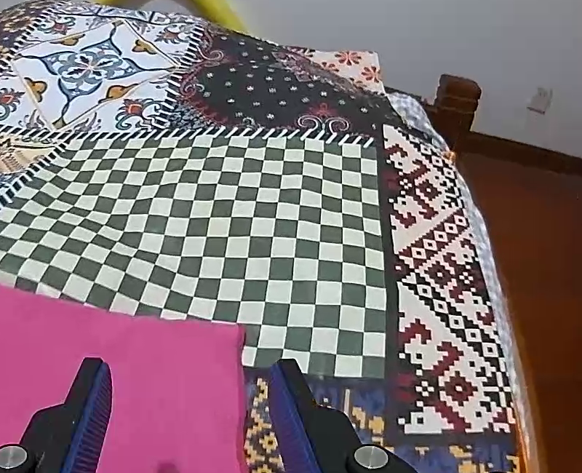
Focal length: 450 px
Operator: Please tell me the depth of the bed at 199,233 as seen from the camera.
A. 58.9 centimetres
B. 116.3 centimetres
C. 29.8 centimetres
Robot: C.
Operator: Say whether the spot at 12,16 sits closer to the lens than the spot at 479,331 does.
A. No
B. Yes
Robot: A.
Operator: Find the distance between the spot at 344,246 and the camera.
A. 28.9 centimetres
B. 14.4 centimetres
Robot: A.
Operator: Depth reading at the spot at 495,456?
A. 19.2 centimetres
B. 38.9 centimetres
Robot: A.
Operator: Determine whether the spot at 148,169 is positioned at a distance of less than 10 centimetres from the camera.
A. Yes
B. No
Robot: B.
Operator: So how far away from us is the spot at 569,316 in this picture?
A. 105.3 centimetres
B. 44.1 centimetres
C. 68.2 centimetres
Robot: A.
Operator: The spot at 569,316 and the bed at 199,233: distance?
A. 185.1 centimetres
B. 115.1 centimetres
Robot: B.
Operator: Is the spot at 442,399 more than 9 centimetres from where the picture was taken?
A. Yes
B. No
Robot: A.
